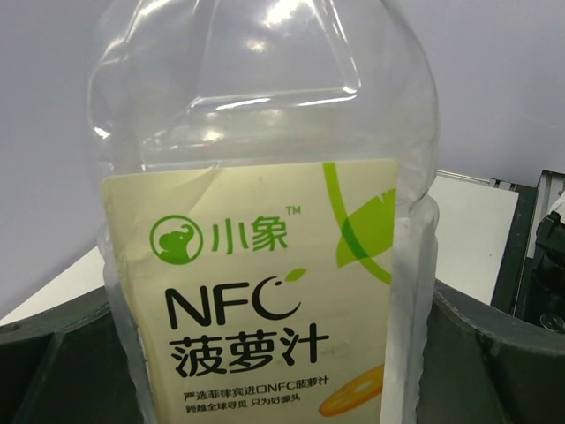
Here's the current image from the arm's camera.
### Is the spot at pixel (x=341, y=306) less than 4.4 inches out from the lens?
yes

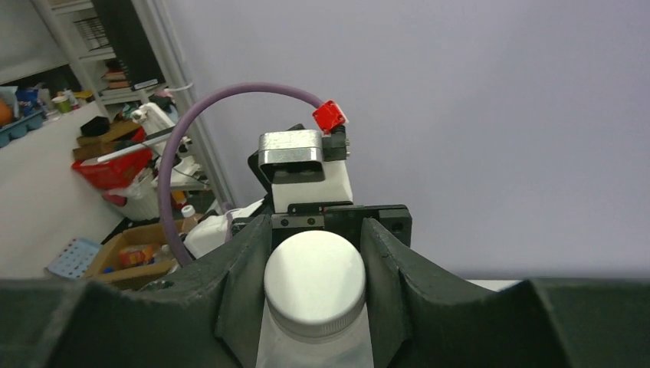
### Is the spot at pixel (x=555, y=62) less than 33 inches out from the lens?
yes

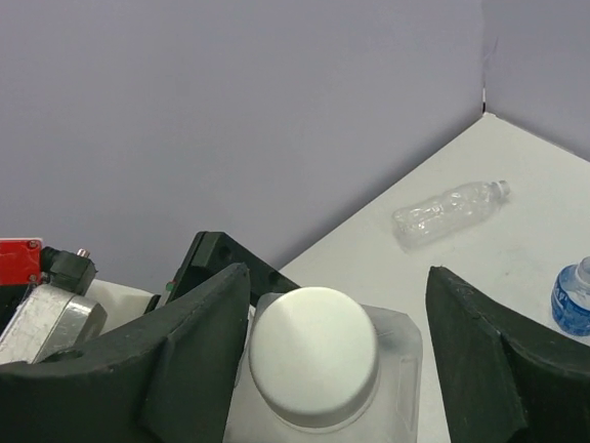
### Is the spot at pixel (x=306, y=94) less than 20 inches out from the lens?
no

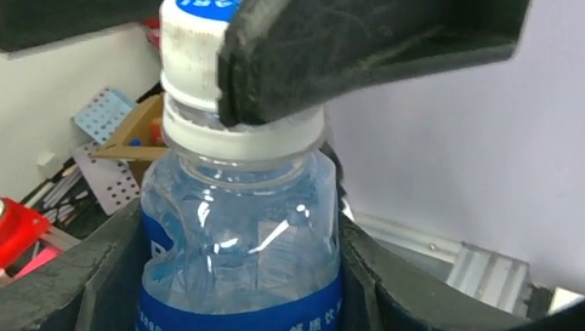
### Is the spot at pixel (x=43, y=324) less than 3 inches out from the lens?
yes

